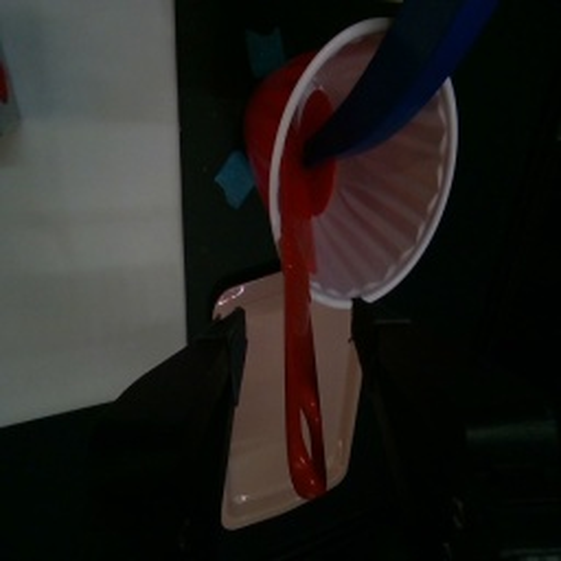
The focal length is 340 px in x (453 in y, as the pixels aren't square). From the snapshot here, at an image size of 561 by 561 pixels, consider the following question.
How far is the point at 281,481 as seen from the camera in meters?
0.393

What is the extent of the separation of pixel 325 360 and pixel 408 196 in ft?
0.609

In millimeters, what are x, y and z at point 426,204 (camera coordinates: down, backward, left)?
(-32, -192, -81)

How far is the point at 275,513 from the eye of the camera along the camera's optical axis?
0.402 metres

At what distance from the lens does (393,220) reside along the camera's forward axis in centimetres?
20.8

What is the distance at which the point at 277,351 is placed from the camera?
32.6 centimetres

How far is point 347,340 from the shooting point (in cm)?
35.7

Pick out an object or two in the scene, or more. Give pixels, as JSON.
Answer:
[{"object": "red knife", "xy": [299, 373]}]

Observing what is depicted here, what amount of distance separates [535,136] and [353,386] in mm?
285

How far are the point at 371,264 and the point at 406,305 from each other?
0.192 meters

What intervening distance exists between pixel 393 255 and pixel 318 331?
14.8cm

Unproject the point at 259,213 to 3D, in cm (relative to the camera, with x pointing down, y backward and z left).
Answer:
(-4.0, -27.4, 1.8)

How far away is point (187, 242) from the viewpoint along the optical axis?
0.260 meters

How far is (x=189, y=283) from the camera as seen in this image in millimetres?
271

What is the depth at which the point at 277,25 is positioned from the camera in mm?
233
